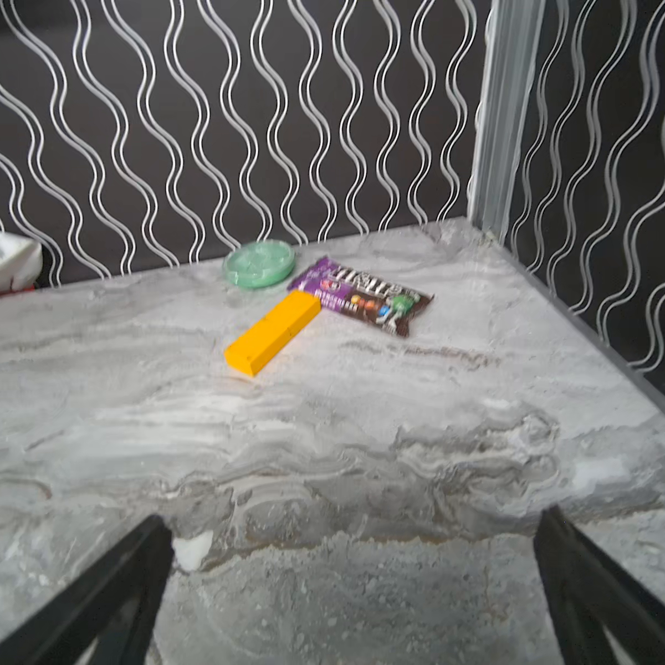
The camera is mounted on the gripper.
Prompt: Which of the two, the green lid or the yellow block seen at (274, 333), is farther from the gripper's fingertips right now?
Response: green lid

Prompt: If the purple candy packet stays put, which way does the green lid go to reach it, right or left?
Response: right

